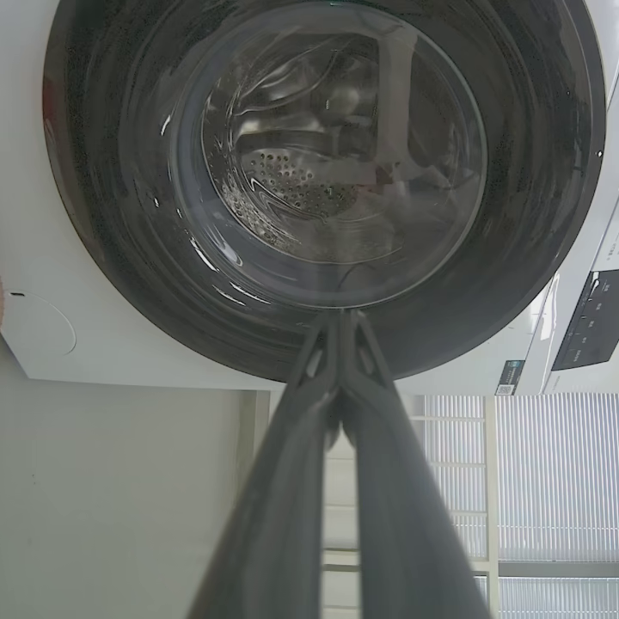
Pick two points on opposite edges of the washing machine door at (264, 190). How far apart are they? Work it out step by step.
Real size: about 48.8 cm
Endpoints: (58, 190), (592, 190)
Size in the image = 592 - 58 = 534 px
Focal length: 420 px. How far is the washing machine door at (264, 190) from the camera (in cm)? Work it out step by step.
Distance from the camera = focal length * real size / size in the image = 420 * 48.8 / 534 = 38.4 cm
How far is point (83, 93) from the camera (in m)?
0.34
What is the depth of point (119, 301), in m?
0.51
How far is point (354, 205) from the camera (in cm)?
46.5
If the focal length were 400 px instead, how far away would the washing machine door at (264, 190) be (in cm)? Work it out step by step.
Distance from the camera = focal length * real size / size in the image = 400 * 48.8 / 534 = 36.6 cm
